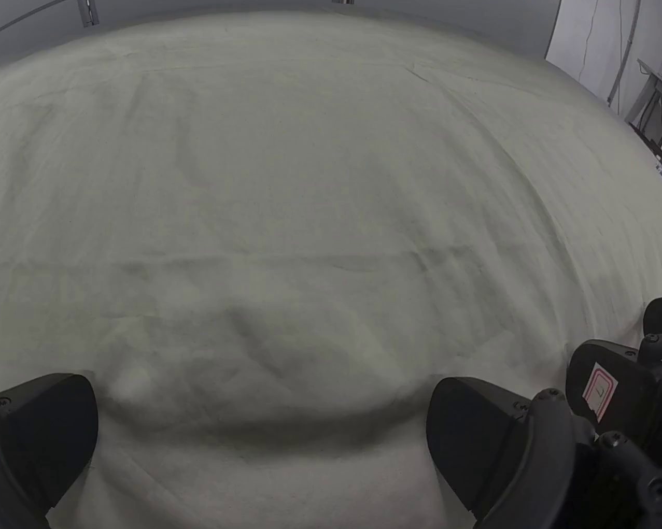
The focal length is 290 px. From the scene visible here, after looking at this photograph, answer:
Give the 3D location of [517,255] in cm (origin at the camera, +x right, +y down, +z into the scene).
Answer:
(8.6, -0.2, 12.0)

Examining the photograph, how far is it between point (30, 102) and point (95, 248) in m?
0.247

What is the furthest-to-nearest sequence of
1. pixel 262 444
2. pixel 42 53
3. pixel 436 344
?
pixel 42 53 > pixel 436 344 > pixel 262 444

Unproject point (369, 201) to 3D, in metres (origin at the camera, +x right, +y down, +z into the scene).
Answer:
(0.017, -0.026, 0.122)

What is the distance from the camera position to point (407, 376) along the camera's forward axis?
0.279ft

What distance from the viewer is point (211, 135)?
134mm

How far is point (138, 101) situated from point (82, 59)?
23.0cm

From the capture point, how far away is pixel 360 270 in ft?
0.337

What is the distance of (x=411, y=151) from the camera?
0.150m

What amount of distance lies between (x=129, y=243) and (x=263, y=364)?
0.067 metres

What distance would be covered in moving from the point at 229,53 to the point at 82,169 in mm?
186

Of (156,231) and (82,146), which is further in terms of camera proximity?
(82,146)

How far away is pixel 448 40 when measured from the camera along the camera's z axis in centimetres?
39.6

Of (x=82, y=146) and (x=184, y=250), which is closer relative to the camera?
(x=184, y=250)

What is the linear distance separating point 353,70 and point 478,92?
0.128 meters

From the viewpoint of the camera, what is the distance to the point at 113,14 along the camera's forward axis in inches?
24.15

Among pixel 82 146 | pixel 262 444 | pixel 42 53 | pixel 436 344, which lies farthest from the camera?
pixel 42 53

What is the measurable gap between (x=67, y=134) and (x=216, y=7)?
1.799ft

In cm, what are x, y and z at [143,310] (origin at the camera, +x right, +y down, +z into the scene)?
(-5.8, 1.6, 8.0)

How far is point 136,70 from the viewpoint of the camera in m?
0.183

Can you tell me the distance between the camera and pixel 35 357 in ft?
0.197

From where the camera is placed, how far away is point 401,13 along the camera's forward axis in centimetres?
57.0

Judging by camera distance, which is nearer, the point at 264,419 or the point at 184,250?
the point at 264,419
